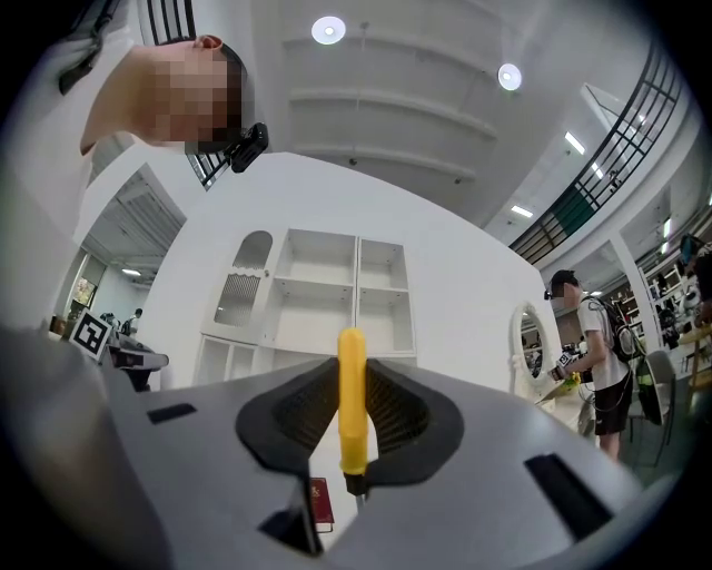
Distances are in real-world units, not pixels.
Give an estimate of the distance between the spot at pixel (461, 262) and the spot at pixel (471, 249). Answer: ~24.2 cm
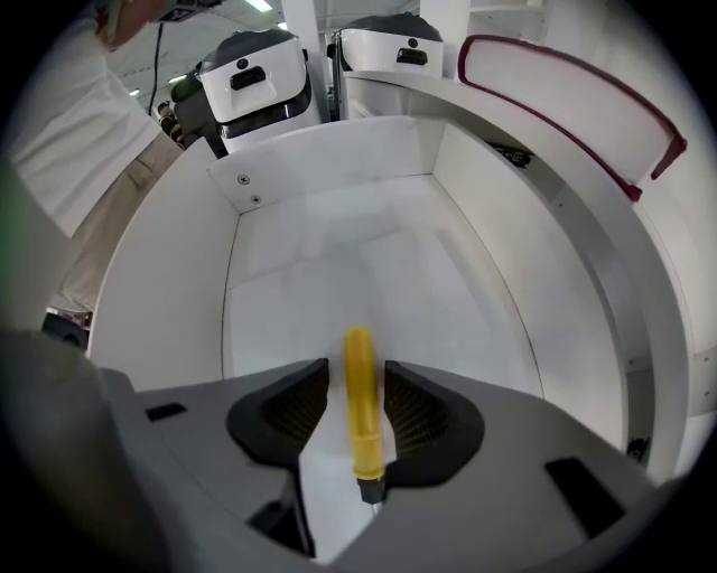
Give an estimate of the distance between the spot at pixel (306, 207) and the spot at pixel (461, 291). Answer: ~19.9 cm
